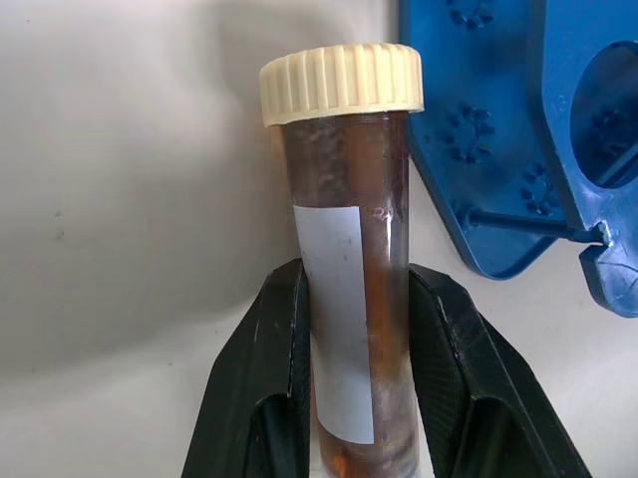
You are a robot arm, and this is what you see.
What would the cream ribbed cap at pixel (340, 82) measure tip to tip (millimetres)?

32 mm

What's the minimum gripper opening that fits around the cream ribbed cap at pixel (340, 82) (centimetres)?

1.2 cm

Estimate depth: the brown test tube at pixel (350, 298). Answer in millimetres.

82 mm

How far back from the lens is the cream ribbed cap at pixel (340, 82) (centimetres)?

7.1 cm

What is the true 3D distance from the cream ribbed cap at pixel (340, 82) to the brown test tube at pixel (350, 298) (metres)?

0.042 m

